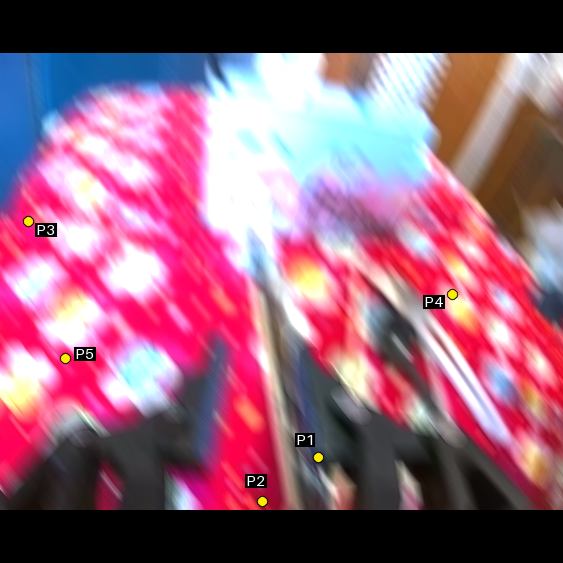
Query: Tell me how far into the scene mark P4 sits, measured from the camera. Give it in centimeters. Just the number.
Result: 24.8
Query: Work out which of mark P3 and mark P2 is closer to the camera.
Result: mark P2
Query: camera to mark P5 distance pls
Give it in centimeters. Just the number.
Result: 14.5
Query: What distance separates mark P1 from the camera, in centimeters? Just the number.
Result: 6.8
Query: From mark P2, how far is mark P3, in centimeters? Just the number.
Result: 26.4
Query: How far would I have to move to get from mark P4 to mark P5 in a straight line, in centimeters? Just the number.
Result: 29.3
